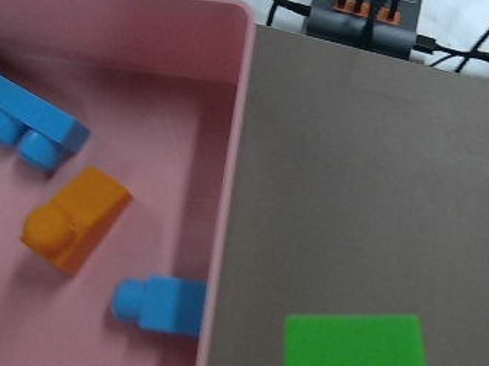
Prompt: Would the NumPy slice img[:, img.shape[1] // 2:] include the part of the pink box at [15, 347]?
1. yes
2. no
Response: 2

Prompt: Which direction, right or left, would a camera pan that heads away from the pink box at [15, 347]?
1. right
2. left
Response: 1

